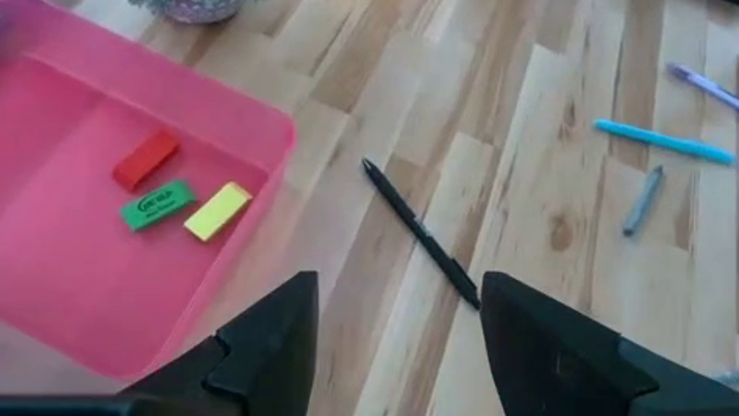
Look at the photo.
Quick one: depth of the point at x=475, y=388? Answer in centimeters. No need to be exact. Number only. 35
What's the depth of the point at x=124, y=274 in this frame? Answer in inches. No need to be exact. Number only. 13
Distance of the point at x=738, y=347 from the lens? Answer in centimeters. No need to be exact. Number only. 40
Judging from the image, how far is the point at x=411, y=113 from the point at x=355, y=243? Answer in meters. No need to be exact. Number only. 0.13
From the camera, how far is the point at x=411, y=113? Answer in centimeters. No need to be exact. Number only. 44
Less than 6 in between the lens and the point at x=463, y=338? no
